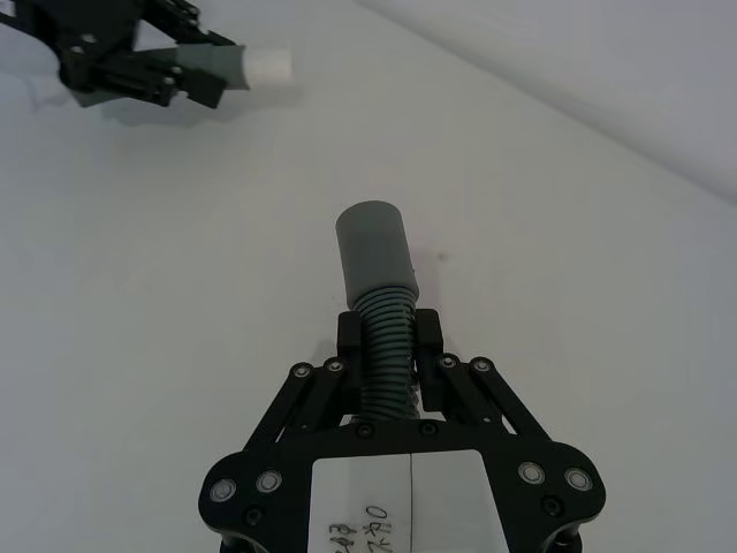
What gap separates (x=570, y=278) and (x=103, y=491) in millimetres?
254

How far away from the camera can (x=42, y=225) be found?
0.941 feet

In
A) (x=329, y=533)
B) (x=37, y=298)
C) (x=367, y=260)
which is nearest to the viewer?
(x=329, y=533)

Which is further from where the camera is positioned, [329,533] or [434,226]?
[434,226]

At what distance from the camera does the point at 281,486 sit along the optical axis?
0.105 meters

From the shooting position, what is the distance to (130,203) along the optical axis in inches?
11.34

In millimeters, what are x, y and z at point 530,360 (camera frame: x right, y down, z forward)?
(81, 41, 226)

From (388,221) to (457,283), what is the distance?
0.080 metres

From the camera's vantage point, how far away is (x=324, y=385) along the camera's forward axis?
148 millimetres

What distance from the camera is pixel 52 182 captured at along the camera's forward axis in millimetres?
304

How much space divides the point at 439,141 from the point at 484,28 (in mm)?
121

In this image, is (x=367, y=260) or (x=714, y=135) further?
(x=714, y=135)

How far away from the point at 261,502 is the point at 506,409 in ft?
0.253

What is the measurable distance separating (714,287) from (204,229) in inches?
11.32

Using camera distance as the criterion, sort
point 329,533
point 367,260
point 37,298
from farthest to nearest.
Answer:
1. point 37,298
2. point 367,260
3. point 329,533

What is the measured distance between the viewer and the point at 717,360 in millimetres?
218

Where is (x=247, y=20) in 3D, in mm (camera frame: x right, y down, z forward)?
(-105, -223, 390)

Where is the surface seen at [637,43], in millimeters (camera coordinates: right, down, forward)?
(190, -165, 316)

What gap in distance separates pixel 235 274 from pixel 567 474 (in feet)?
0.678

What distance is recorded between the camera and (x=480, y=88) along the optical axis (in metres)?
0.328

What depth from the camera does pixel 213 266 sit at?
267mm

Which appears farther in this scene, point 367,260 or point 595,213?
point 595,213

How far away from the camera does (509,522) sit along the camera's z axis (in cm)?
9.7
